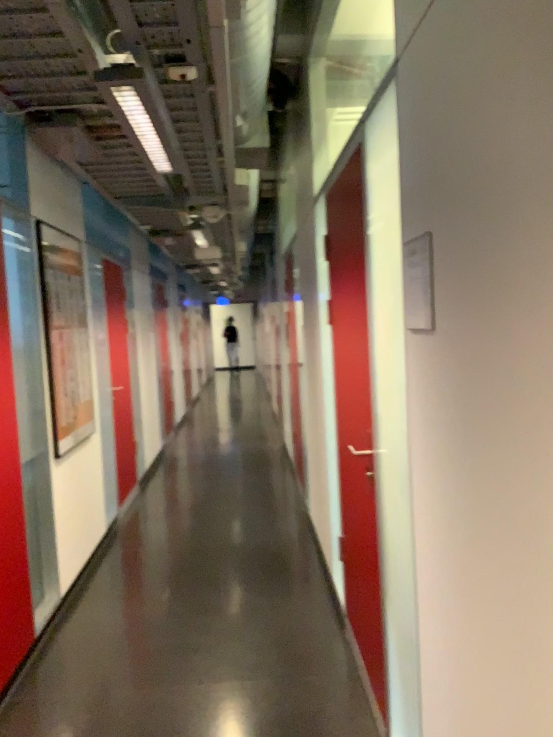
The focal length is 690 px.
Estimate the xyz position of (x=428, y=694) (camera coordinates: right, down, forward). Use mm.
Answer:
(347, 747, 1589)

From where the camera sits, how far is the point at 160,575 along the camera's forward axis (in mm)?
4267

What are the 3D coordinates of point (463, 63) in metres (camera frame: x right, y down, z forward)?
(0.34, -0.55, 1.24)

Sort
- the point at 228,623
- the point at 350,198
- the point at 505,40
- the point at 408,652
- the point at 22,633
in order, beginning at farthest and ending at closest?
the point at 228,623
the point at 22,633
the point at 350,198
the point at 408,652
the point at 505,40

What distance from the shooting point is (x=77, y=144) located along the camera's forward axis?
2.95 metres

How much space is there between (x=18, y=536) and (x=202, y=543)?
2.06m

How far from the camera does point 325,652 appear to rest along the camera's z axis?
10.4 ft

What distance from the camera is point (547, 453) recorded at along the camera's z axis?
960 millimetres

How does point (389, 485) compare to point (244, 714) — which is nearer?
point (389, 485)

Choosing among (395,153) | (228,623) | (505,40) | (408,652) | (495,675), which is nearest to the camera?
(505,40)

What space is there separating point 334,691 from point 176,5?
256 cm

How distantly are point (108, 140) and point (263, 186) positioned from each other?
4.39 ft

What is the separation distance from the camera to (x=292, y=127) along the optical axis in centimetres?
396

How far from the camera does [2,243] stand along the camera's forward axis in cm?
309

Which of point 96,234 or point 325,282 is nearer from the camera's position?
point 325,282

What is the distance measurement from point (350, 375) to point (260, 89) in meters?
1.25

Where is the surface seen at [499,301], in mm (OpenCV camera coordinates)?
(356, -107, 1108)

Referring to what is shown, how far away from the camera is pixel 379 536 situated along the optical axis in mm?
2135

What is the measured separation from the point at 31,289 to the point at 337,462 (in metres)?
1.73

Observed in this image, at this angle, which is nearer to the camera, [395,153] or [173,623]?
[395,153]

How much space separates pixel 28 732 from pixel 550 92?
282 cm

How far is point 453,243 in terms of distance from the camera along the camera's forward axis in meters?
1.34

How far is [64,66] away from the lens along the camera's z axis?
2000 millimetres
